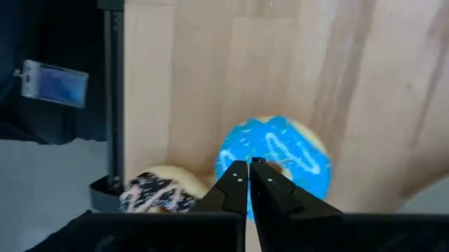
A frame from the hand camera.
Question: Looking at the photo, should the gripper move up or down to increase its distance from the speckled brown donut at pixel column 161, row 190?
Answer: up

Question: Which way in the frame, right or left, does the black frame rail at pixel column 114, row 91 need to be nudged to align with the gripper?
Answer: right

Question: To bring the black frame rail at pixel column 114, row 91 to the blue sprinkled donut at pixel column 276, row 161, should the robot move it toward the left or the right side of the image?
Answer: right

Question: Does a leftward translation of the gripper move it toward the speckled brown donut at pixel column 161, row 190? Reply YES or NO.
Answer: YES

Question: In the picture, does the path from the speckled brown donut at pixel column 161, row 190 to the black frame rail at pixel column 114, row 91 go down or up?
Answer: up

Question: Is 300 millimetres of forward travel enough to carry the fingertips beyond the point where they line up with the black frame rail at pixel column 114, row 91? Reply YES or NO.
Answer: YES

